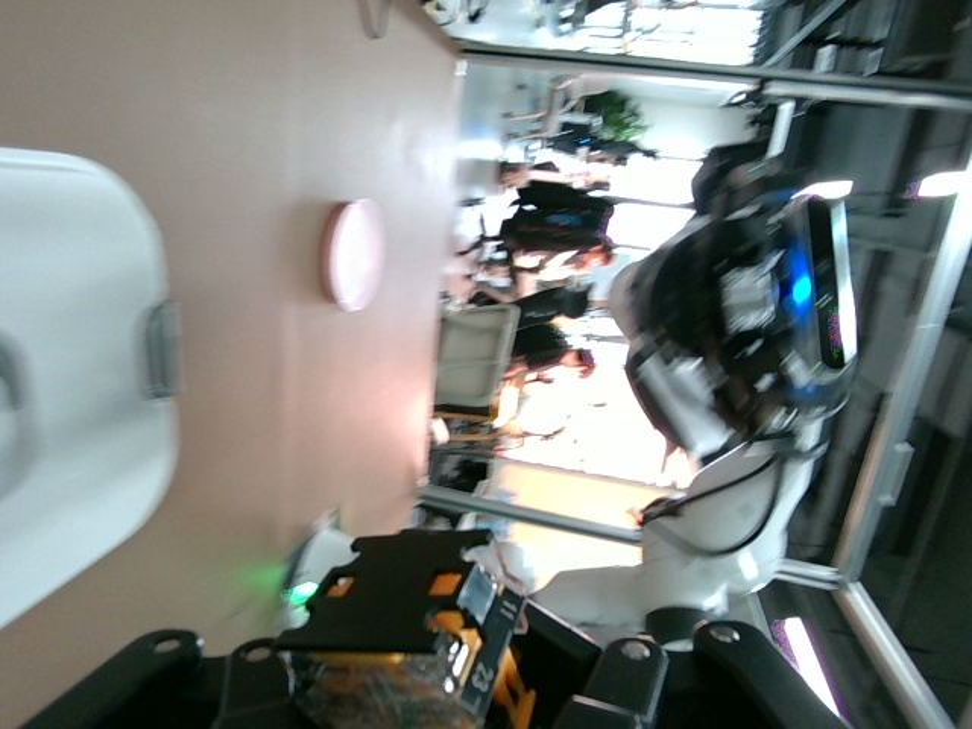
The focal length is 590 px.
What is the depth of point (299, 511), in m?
0.967
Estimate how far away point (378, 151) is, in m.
1.045
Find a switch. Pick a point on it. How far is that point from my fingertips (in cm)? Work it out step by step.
Where the fingertips would meet: pixel (453, 593), depth ~ 16.4 cm
Switch: pixel (416, 669), depth ~ 8.8 cm
Ahead = object depth - fingertip depth = 8.8 - 16.4 = -7.6 cm
Right of the fingertips ~ -0.1 cm
Down from the fingertips ~ -1.8 cm
Distance = sqrt(ahead**2 + right**2 + down**2) = sqrt((-7.6)**2 + (-0.1)**2 + (-1.8)**2) = 7.8 cm
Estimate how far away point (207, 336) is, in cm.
66.2
